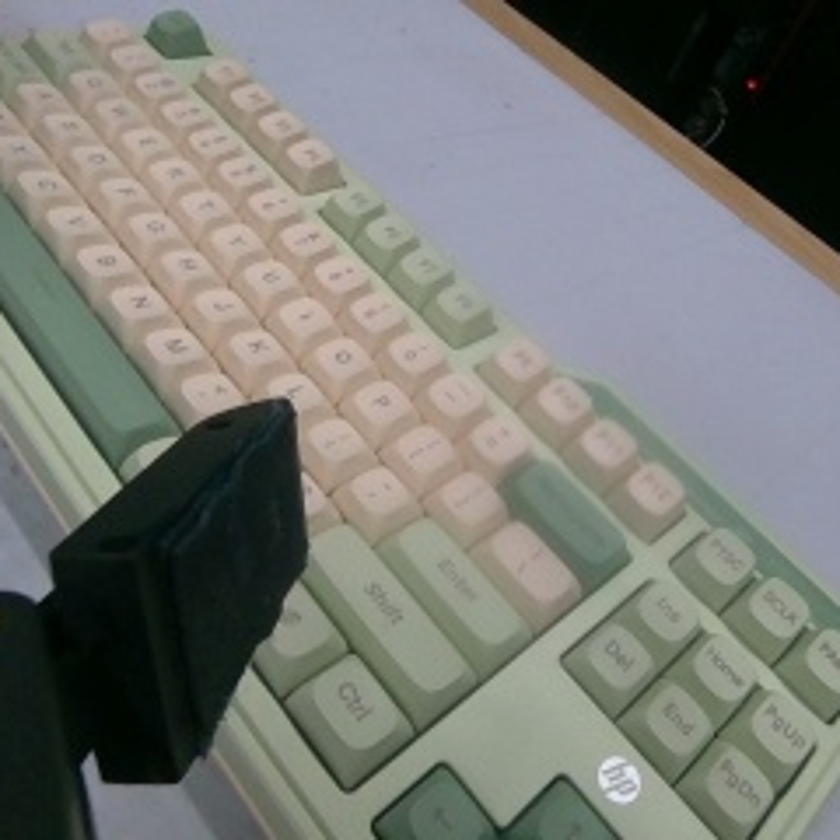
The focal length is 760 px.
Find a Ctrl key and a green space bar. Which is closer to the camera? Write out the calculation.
Ctrl key: at (344, 712), depth ≈ 15.4 cm
Green space bar: at (103, 390), depth ≈ 18.8 cm
Compare the depths: 15.4 < 18.8
Closer: Ctrl key
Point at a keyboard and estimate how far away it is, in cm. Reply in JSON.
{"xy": [561, 663], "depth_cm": 18.4}
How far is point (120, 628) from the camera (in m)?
0.07
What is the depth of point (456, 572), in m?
0.18
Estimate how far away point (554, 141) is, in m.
0.44
